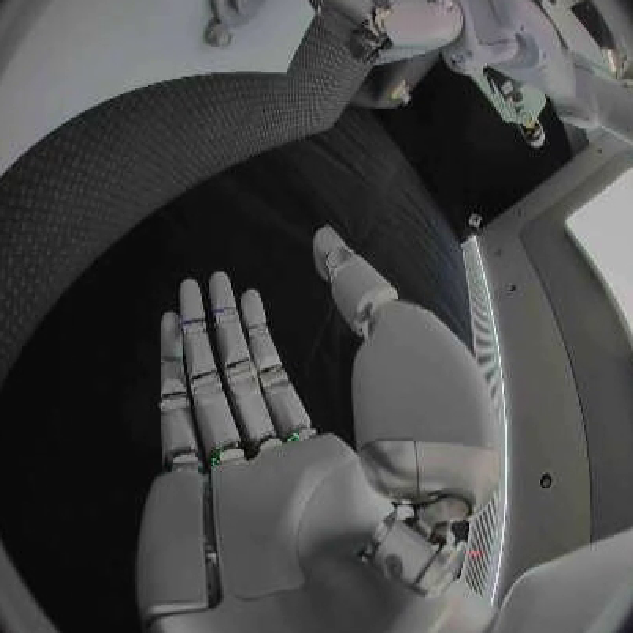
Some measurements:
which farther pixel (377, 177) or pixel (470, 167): Pixel (470, 167).
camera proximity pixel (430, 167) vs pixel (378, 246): Pixel (378, 246).
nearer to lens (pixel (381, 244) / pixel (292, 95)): Pixel (292, 95).
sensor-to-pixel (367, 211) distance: 1.30m.
